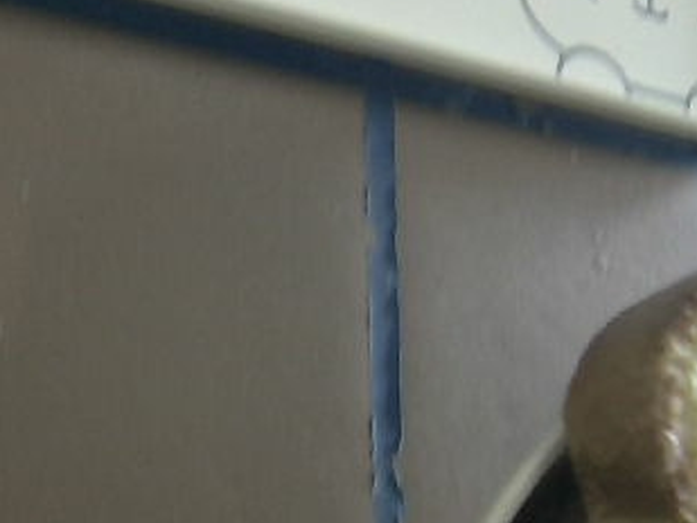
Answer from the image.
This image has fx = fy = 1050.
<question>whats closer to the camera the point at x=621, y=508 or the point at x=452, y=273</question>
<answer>the point at x=621, y=508</answer>
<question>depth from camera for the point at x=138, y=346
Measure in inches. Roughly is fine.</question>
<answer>10 in</answer>
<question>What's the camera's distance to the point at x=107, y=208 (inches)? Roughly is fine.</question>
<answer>10 in</answer>
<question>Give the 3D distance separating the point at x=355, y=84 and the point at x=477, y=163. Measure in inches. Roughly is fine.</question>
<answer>2 in</answer>
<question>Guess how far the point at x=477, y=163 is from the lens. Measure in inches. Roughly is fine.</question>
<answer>13 in</answer>
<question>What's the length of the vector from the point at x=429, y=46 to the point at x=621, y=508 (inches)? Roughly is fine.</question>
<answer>8 in</answer>
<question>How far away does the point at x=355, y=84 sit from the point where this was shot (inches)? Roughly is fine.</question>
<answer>12 in</answer>
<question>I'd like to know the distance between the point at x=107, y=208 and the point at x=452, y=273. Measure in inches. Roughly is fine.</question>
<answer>4 in</answer>
